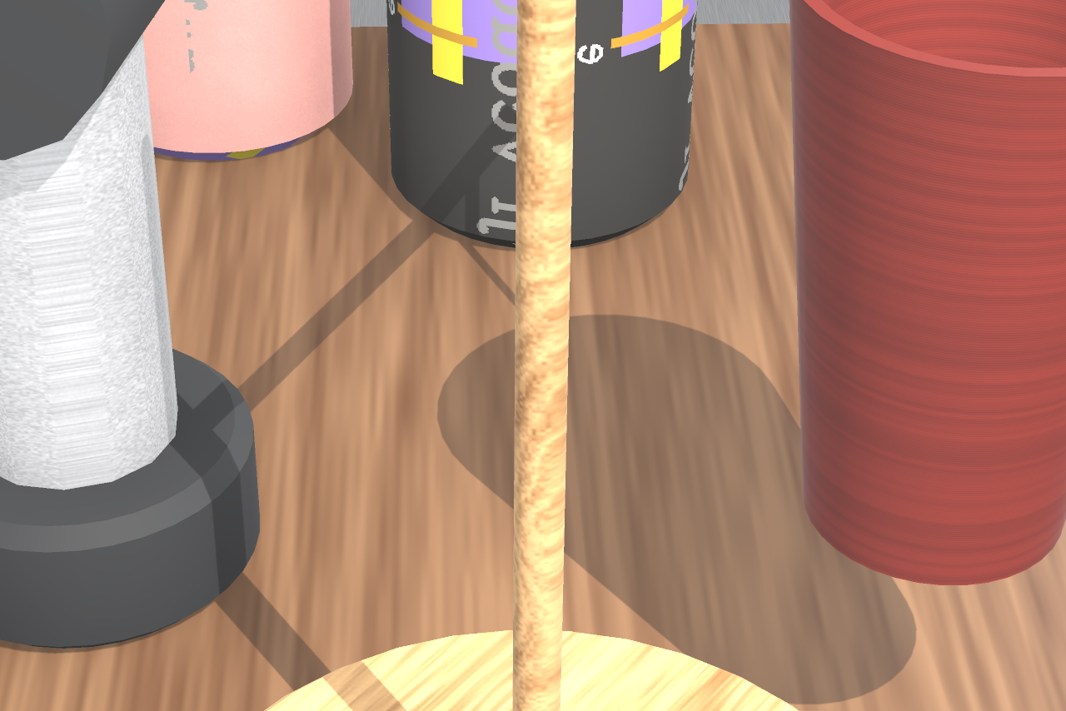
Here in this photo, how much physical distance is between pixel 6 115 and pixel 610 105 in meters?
0.225

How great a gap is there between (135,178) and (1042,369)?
193 mm

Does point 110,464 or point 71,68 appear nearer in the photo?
point 71,68

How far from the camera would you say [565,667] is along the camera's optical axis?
50.6 cm

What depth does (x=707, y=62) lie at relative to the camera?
0.766 meters

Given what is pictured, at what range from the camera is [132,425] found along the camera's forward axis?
1.706 feet

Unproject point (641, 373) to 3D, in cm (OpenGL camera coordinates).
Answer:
(2.9, -0.5, -62.1)

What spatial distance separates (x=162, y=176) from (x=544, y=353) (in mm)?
345

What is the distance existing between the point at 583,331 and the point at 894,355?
8.83 inches

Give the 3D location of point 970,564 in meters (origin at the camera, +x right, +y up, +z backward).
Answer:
(0.083, -0.039, -0.446)

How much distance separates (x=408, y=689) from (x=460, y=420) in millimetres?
117

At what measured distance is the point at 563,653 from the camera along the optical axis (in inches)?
20.05

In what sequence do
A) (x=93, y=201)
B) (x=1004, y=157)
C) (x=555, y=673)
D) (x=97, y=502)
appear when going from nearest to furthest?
(x=1004, y=157) < (x=555, y=673) < (x=93, y=201) < (x=97, y=502)

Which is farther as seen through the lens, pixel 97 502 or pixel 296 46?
pixel 296 46

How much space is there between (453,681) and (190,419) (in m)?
0.092

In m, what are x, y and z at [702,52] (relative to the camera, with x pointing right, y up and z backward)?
(0.055, 0.099, -0.772)

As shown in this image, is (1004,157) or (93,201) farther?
(93,201)

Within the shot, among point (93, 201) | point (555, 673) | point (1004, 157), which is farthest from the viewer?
point (93, 201)

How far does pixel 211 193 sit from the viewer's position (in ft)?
2.280

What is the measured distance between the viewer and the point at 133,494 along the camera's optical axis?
20.45 inches

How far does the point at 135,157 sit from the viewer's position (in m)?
0.491

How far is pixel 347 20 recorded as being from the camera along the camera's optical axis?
0.718m

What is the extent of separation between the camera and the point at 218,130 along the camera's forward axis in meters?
0.698
